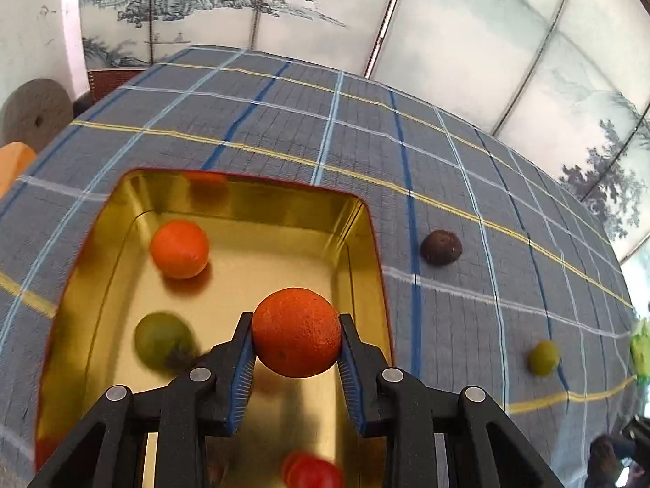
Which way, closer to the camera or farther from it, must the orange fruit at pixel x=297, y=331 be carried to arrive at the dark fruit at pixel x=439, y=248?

Farther.

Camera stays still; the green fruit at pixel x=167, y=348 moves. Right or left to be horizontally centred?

Right.

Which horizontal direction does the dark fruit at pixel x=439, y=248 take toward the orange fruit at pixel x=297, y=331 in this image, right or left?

Left.

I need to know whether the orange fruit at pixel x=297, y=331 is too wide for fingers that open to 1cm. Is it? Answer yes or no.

Yes.

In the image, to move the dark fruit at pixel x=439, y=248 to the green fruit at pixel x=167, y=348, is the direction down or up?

Down.

